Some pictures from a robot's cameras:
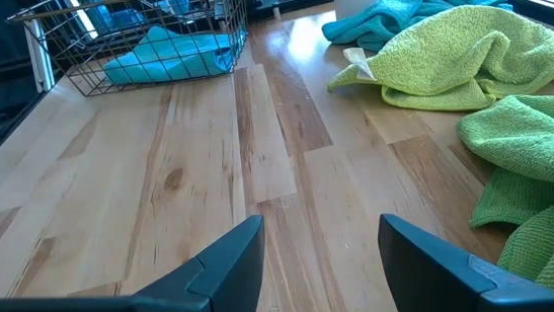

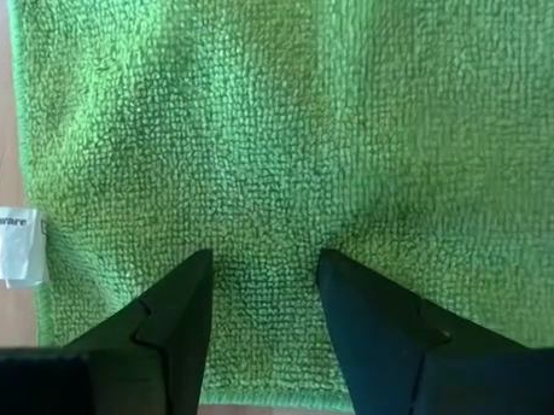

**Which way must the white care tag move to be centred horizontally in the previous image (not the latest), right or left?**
left

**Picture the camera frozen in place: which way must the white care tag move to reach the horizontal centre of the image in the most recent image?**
right

